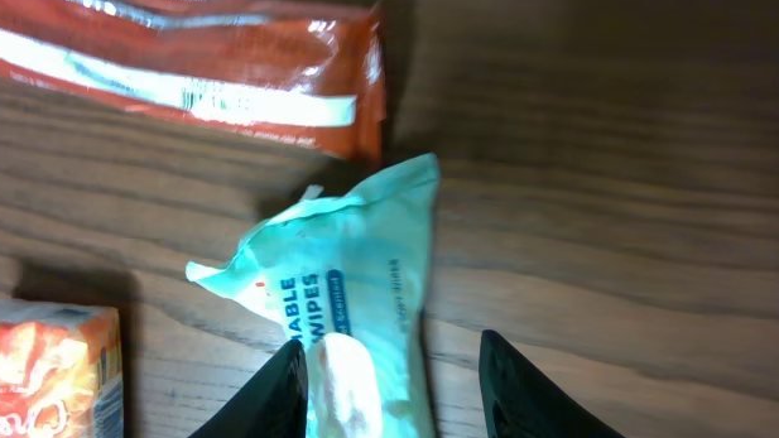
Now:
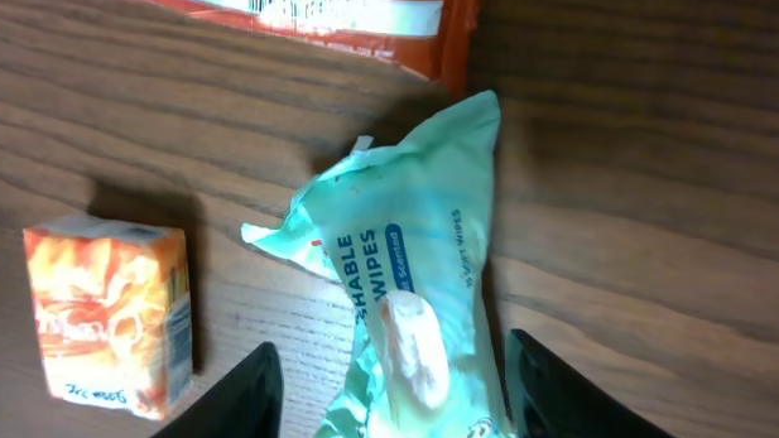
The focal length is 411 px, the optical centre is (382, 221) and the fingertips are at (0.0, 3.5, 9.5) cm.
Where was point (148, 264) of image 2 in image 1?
[76, 346]
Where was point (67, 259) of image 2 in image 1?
out of view
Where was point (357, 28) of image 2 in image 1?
[281, 120]
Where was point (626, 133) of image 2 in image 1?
[524, 202]
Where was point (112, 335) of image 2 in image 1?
[32, 426]
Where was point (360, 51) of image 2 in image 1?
[285, 138]
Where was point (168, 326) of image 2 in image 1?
[96, 411]
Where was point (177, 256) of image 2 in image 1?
[108, 336]
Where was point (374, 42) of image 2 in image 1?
[297, 130]
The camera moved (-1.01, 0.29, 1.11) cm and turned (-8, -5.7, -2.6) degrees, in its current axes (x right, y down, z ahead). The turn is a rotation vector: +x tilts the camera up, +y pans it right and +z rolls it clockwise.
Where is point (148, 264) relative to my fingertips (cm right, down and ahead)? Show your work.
Same point in image 1: (76, 346)
Lens distortion: small
Corrected for the turn = (76, 346) rotated by (8, 5.7, 2.6) degrees = (139, 268)
Parallax in x = 139 − 148 = -9 px, too small to triangulate
Estimated depth ≈ 14.1 cm
Right of the camera = (x − centre x) × depth / focal length = (148 − 382) × 14.1 / 411 = -8.0 cm
Down from the camera = (y − centre y) × depth / focal length = (264 − 221) × 14.1 / 411 = 1.5 cm
From the fingertips = (right, down, depth) − fingertips = (-8.0, 1.5, 14.1) − (0.0, 3.5, 9.5) = (-8.0, -2.0, 4.6) cm
Would closing now pinch that exact spot? no
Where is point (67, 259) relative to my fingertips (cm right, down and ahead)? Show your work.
Same point in image 1: out of view, so can't triangulate
Estimated depth ≈ 14.1 cm
Right of the camera = (x − centre x) × depth / focal length = (67 − 382) × 14.1 / 411 = -10.8 cm
Down from the camera = (y − centre y) × depth / focal length = (259 − 221) × 14.1 / 411 = 1.3 cm
From the fingertips = (right, down, depth) − fingertips = (-10.8, 1.3, 14.1) − (0.0, 3.5, 9.5) = (-10.8, -2.2, 4.6) cm
Would closing now pinch that exact spot? no
